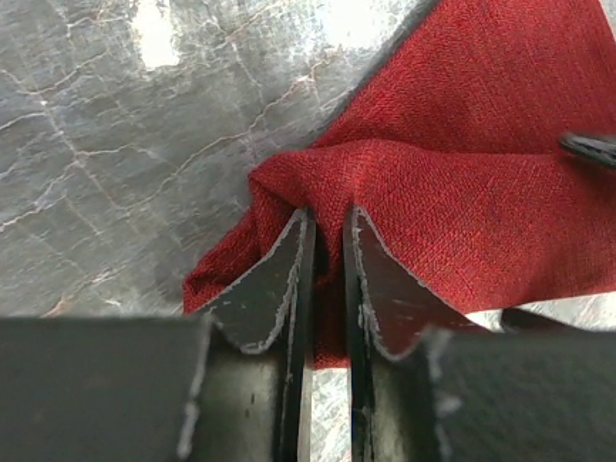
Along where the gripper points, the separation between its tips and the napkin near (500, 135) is 2.1 in.
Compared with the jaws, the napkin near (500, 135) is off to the right.
